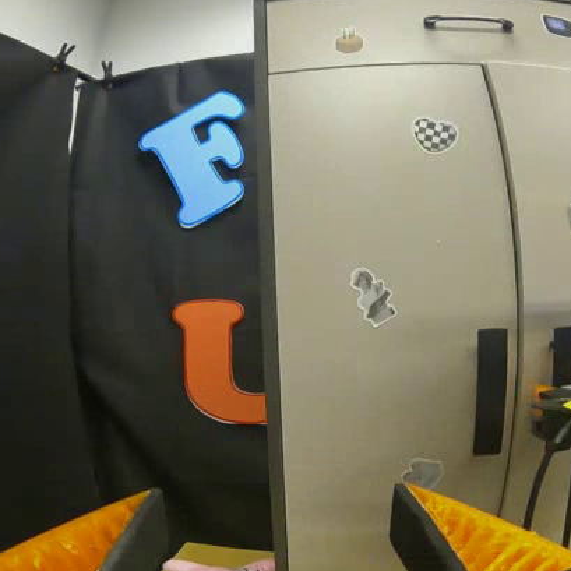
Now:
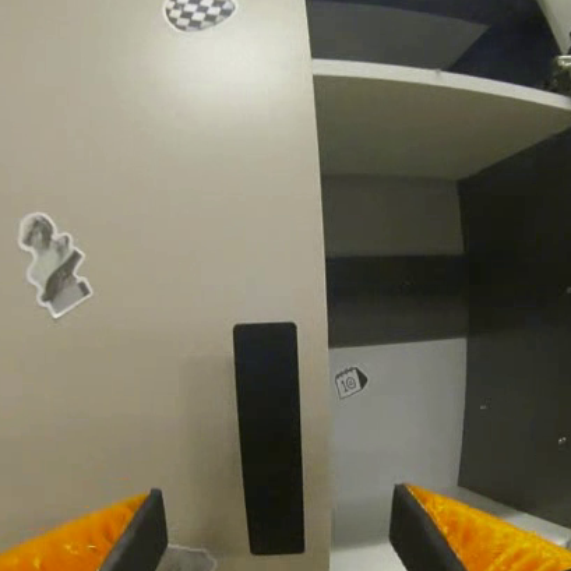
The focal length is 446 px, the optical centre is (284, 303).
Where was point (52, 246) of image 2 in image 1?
[372, 287]
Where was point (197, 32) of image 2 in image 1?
[438, 153]
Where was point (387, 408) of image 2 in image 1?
hidden
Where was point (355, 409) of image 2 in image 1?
hidden
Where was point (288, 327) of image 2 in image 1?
[504, 331]
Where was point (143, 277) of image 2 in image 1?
[426, 304]
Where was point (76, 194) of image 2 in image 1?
[385, 258]
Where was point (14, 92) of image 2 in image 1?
[329, 189]
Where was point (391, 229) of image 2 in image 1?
hidden
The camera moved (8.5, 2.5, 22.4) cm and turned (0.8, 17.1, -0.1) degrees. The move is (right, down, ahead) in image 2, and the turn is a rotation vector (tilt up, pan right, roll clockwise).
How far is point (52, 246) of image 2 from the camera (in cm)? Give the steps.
Same point in image 1: (372, 287)
Lens distortion: too large to triangulate
Depth ~ 22.4 cm
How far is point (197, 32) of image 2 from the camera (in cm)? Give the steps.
Same point in image 1: (438, 153)
Lens distortion: too large to triangulate
Depth ~ 23.5 cm
